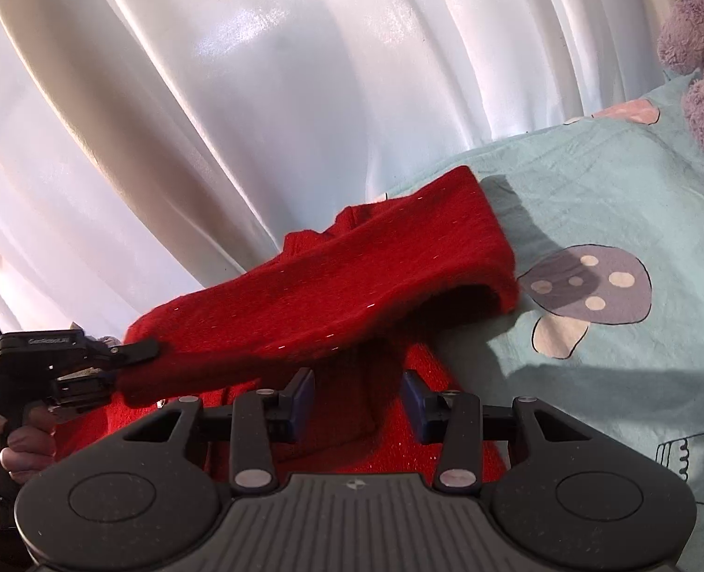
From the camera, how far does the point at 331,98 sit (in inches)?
15.45

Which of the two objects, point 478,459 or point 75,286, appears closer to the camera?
point 478,459

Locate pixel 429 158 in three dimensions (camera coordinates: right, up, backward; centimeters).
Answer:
(10.8, 17.9, -45.6)

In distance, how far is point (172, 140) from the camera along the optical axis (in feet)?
1.314

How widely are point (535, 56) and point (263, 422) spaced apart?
49.9cm

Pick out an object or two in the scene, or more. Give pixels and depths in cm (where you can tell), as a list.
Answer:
- cardigan [328, 288]
- light blue sheet [607, 204]: 23.0 cm

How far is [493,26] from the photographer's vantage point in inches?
12.52

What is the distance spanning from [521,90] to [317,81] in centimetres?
27.0

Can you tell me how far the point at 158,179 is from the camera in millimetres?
425

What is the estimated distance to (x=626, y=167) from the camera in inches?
9.17

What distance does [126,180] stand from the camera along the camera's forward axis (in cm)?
40.7

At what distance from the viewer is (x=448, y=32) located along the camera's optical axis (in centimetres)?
33.4

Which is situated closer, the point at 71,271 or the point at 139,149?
the point at 139,149

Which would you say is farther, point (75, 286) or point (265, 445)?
point (75, 286)

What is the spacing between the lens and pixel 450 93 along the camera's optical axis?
0.391m

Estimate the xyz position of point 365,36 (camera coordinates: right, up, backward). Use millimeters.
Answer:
(15, 299, -340)

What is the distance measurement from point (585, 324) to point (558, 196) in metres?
0.146

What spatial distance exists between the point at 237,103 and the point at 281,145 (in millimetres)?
82
